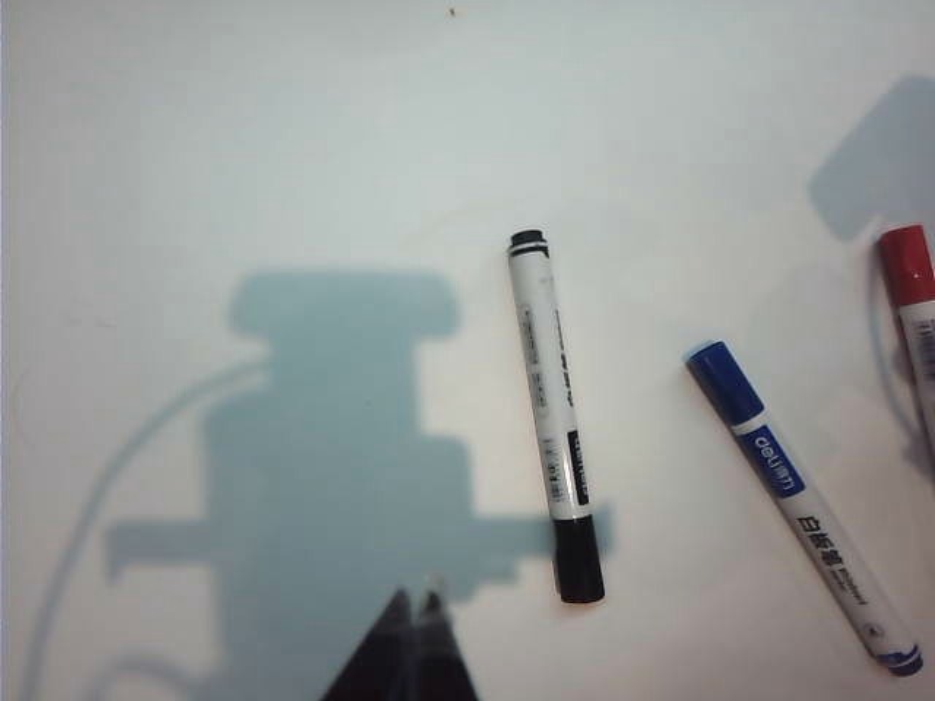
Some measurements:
Question: Distance from the end of the fingers to the red marker located at (903, 249), please.
Answer: 261 mm

Question: What lateral offset separates the black-ended marker located at (579, 577) from the gripper's fingertips?
Answer: 46 mm right

Question: Tell me how much farther the gripper must advance to line up with the black-ended marker located at (579, 577).
Answer: 114 mm

